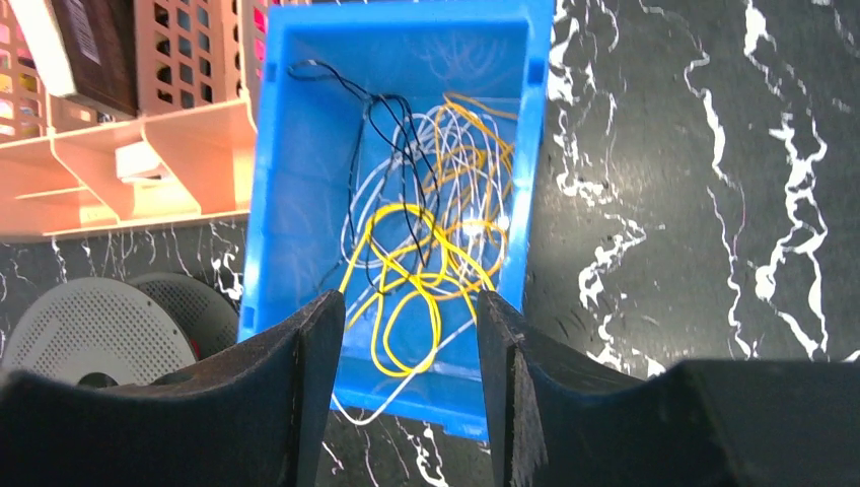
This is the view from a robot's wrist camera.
Should a rope on the book be pulled leftwards to centre it in the frame?
Answer:
no
To drag the grey perforated plastic spool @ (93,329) toward the centre of the photo, which way should it be pulled, right or left?
Answer:
right
Using top-left origin pixel coordinates, which of the grey perforated plastic spool or the book has the maximum vertical coordinate?
Answer:
the grey perforated plastic spool
Taking rightward in the camera view as positive, is the sideways position of the book minus that of the gripper negative or positive?
Answer:
negative
If the wrist turned the camera away from the grey perforated plastic spool, would it be turning left or right?
Answer:
right
